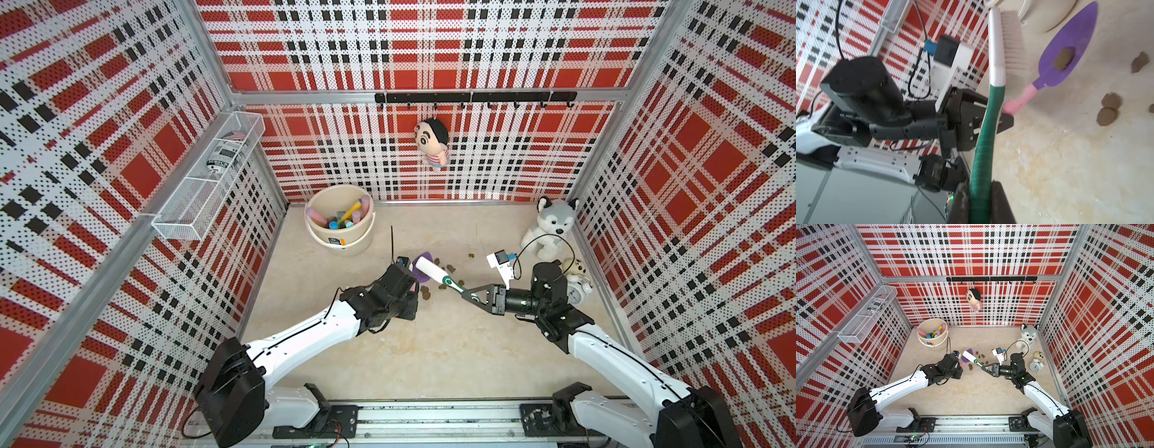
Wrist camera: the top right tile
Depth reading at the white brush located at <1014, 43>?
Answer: Approx. 13.7 cm.
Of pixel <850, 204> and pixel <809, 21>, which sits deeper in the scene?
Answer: Pixel <850, 204>.
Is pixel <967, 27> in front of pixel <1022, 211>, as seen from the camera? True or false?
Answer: False.
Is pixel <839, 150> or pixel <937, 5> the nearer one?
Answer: Pixel <839, 150>.
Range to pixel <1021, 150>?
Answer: Approx. 40.1 cm.
